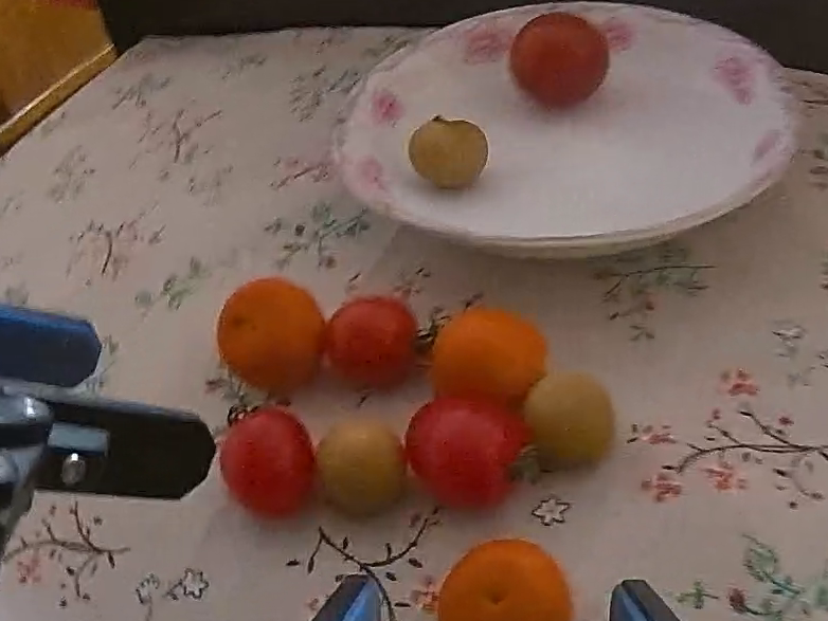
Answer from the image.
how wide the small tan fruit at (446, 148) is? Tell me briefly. The real width of the small tan fruit at (446, 148) is roughly 1.2 inches.
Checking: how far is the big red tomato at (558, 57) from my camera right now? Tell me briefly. Looking through the camera, the big red tomato at (558, 57) is about 11.6 inches away.
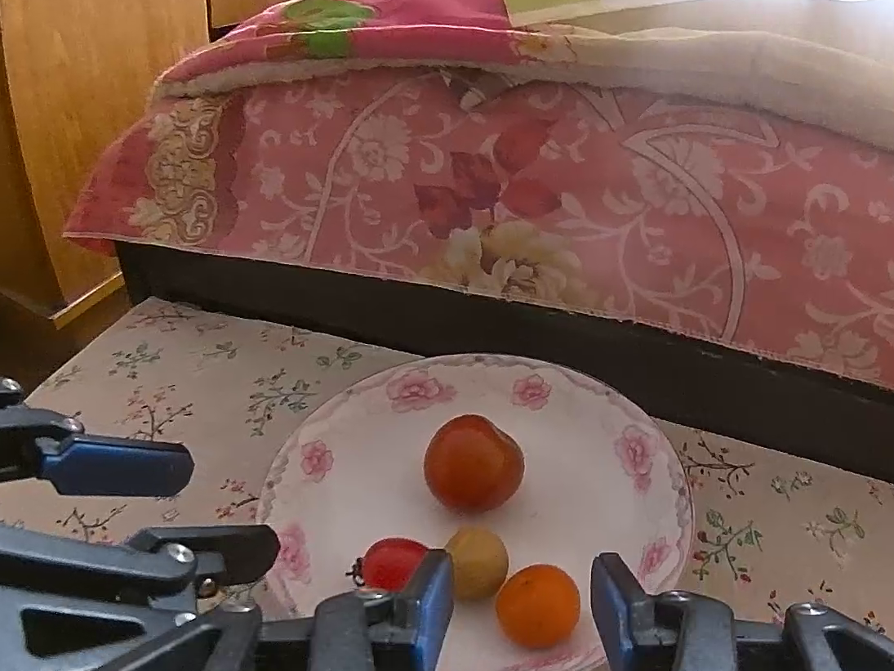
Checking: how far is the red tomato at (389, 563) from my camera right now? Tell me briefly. Looking through the camera, the red tomato at (389, 563) is about 8.9 inches away.
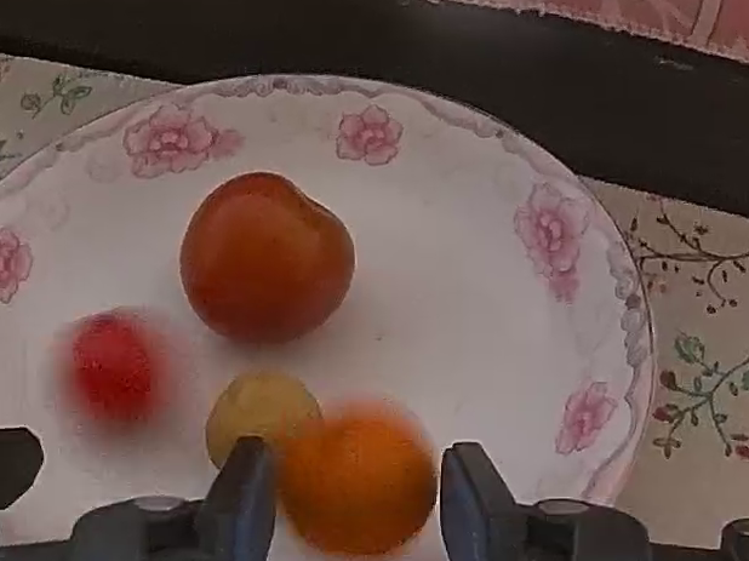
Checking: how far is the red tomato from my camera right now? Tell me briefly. Looking through the camera, the red tomato is about 8.1 inches away.
